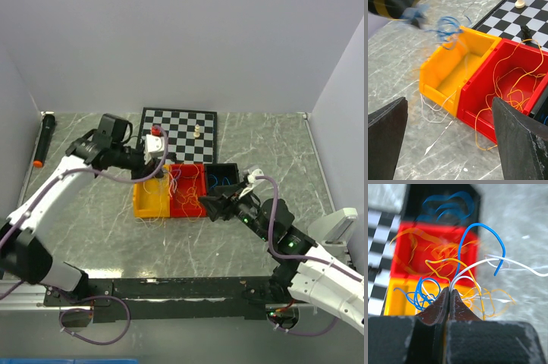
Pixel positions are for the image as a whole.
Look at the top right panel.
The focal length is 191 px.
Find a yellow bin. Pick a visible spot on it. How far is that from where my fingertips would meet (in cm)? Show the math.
Where the fingertips would meet: at (449, 101), depth ≈ 14.9 cm
Yellow bin: at (443, 76), depth ≈ 46.9 cm
Forward = object depth - fingertip depth = 46.9 - 14.9 = 32.0 cm
Right of the fingertips ≈ -2.7 cm
Down from the fingertips ≈ -2.1 cm
Total distance = √(forward² + right² + down²) = √(32.0² + (-2.7)² + (-2.1)²) = 32.2 cm
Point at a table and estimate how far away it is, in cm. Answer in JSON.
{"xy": [443, 171], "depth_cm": 34.9}
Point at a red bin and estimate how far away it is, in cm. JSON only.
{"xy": [484, 95], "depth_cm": 39.3}
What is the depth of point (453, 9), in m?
0.650
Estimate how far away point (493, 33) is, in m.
0.488
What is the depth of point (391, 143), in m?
0.113
